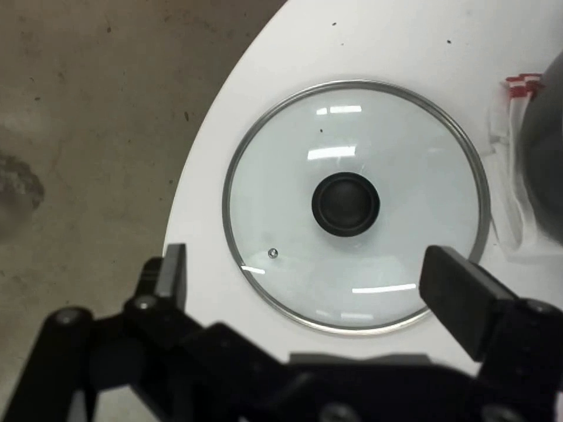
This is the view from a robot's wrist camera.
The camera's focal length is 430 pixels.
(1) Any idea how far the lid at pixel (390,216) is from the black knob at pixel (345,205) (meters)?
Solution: 0.066 m
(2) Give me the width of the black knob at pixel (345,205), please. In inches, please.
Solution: 2.3 in
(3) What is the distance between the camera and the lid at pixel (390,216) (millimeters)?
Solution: 419 mm
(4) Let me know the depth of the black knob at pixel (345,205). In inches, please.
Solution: 15.1 in
